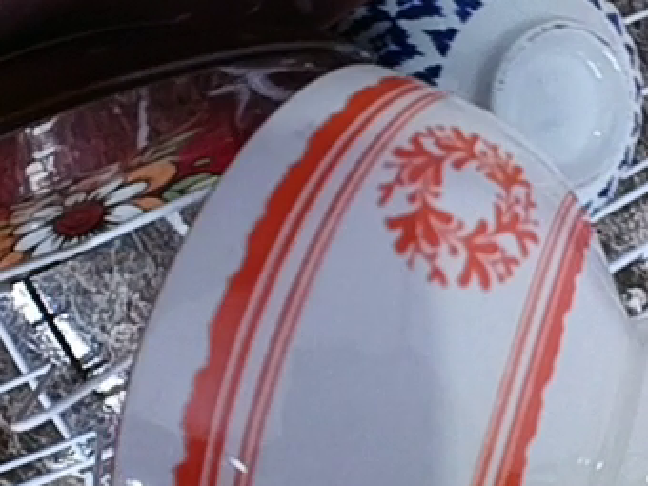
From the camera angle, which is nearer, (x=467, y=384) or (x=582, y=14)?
(x=467, y=384)

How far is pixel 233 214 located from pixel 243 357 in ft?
0.047

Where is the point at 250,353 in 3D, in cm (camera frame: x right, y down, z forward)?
(-0.7, 1.1, 6.3)

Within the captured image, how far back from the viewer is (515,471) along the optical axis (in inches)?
2.49

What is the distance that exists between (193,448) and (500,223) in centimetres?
3.9

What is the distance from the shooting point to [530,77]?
16.5cm

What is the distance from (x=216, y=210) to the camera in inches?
2.59

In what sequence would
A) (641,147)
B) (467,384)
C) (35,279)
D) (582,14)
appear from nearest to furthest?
(467,384) < (582,14) < (35,279) < (641,147)

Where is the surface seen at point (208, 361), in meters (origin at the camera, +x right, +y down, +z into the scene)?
(-0.011, 0.012, 0.063)

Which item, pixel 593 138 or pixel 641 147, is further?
pixel 641 147

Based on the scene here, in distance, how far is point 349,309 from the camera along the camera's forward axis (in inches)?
2.49

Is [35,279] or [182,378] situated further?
[35,279]

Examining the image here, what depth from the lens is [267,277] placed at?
64 mm

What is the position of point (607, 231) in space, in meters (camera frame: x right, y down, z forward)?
(0.129, -0.004, 0.280)

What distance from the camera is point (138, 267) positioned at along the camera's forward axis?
23.5cm

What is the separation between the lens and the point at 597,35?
16.6 cm

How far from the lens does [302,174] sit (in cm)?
6.6

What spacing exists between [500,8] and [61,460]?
236 mm

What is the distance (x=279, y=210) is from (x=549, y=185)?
0.107 ft

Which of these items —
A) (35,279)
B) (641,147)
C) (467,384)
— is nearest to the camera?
(467,384)

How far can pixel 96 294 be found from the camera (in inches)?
9.21
